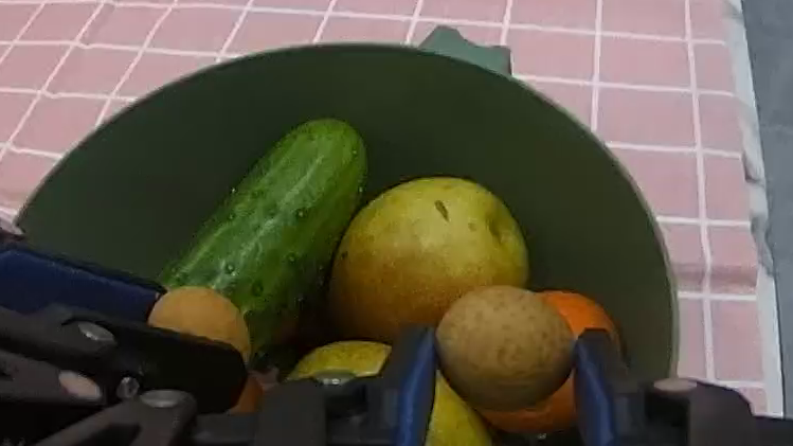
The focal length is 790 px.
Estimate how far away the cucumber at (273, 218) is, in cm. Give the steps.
Actual span ≈ 3.6 cm
Edges: (235, 188), (329, 262)
Span in pixels = sqrt((329 - 235)^2 + (262 - 188)^2) = 120 px
Depth = focal length * actual span / span in pixels = 790 * 3.6 / 120 = 23.7 cm
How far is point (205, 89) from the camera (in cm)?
24.6
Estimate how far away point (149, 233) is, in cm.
24.7
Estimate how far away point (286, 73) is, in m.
0.25
